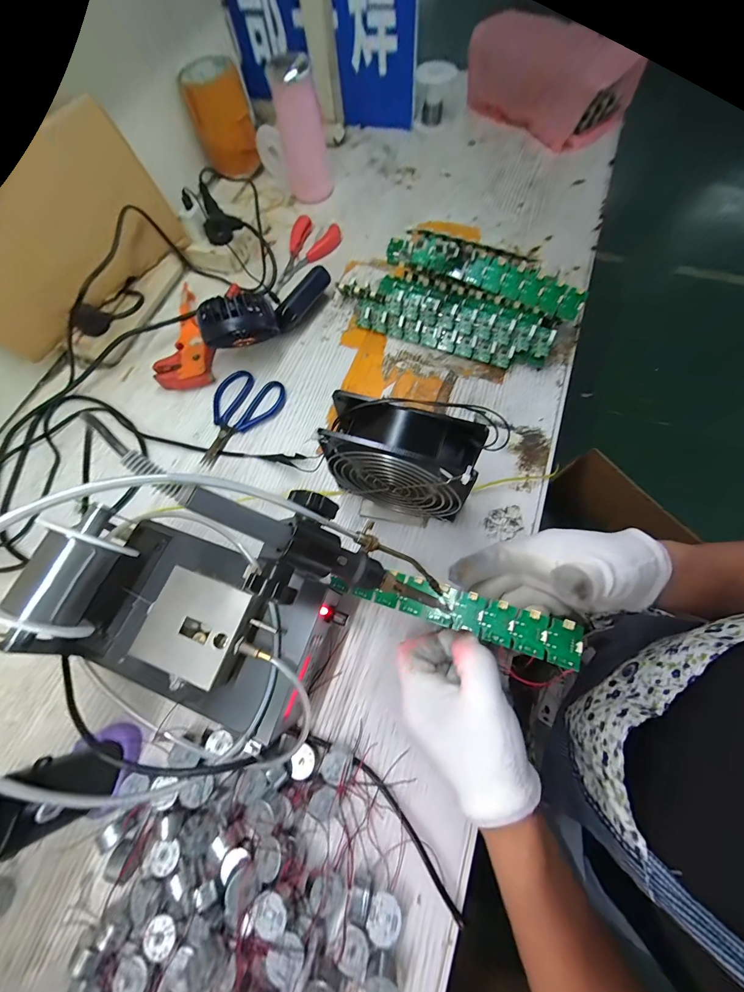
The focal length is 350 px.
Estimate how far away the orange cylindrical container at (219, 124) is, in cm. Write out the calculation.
Edge pixels: (201, 57), (245, 177)
Physical span ≈ 20.0 cm
Span in the image = sqrt((245 - 201)^2 + (177 - 57)^2) = 128 px
Distance from the camera = focal length * physical span / span in the image = 350 * 20.0 / 128 = 54.7 cm
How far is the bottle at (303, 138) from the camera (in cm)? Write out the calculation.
Edge pixels: (285, 54), (315, 204)
Physical span ≈ 21.8 cm
Span in the image = sqrt((315 - 285)^2 + (204 - 54)^2) = 153 px
Distance from the camera = focal length * physical span / span in the image = 350 * 21.8 / 153 = 49.9 cm
